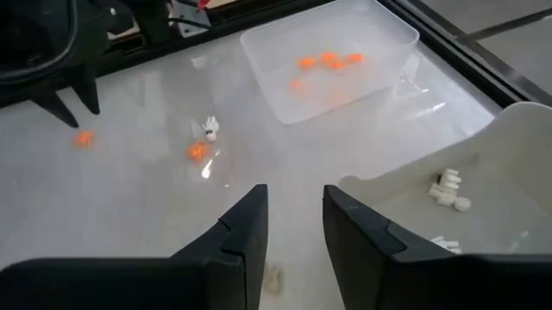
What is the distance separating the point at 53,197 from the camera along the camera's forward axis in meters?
0.33

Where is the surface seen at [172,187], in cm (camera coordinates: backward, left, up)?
(-31.8, 11.5, -3.9)

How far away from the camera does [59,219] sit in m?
0.31

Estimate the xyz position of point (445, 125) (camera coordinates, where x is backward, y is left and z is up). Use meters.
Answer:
(-0.319, -0.196, 0.032)

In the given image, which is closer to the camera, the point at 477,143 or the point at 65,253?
the point at 477,143

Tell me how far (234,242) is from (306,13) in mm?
376

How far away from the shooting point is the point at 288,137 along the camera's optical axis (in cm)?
33.7

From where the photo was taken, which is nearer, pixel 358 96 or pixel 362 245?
pixel 362 245

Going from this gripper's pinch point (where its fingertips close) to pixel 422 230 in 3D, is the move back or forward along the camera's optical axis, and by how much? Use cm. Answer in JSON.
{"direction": "forward", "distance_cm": 14.3}

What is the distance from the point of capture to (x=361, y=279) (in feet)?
0.24

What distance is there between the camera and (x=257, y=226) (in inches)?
2.88

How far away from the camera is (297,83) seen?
389mm

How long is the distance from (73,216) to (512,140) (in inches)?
17.67

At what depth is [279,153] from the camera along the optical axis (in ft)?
1.07

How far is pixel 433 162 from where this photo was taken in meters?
0.25

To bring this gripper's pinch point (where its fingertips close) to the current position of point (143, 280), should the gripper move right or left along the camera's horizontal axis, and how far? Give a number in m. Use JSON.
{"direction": "left", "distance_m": 0.026}

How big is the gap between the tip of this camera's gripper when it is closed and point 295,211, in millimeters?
178

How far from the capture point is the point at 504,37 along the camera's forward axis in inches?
62.35

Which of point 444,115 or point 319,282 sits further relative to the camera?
point 444,115

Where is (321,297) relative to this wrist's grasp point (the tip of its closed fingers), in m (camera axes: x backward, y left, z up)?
(-0.126, -0.029, -0.104)

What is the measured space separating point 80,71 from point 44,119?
0.675 ft

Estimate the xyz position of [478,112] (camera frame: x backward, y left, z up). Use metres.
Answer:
(-0.323, -0.237, 0.047)

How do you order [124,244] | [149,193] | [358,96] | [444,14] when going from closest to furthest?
[124,244], [149,193], [358,96], [444,14]

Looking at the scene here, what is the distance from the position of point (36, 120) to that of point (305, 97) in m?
0.41

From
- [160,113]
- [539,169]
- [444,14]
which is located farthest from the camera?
[444,14]

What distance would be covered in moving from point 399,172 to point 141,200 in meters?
0.27

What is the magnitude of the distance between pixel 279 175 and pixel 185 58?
0.28 m
